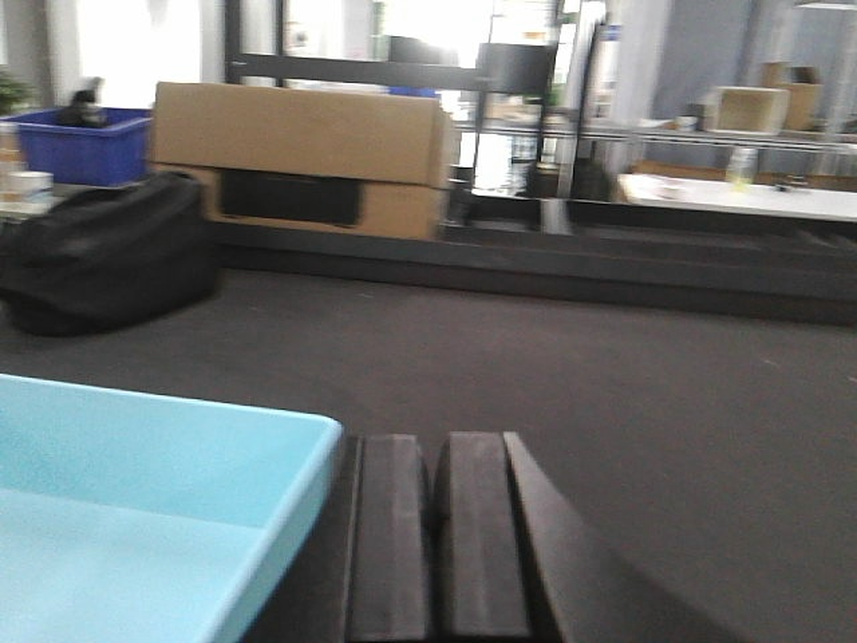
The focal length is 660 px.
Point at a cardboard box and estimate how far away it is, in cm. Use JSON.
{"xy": [388, 144], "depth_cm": 99.5}
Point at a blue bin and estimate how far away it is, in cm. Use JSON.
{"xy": [82, 154], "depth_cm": 157.9}
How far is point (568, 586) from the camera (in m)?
0.073
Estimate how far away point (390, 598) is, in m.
0.074
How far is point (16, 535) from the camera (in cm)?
48.1
